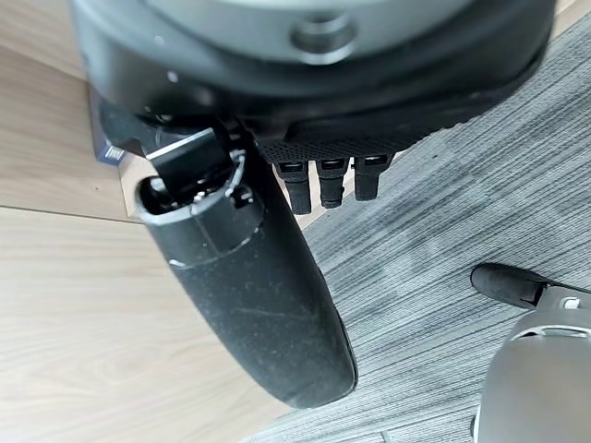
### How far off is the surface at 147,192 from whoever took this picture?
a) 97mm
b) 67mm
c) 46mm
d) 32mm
b)

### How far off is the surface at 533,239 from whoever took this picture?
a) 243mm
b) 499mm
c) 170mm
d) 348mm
b)

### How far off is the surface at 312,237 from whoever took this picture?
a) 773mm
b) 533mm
a)

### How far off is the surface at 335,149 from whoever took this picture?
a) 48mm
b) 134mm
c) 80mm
c)

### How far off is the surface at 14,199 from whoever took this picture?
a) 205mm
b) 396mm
b)

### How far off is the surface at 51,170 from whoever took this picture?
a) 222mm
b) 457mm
b)

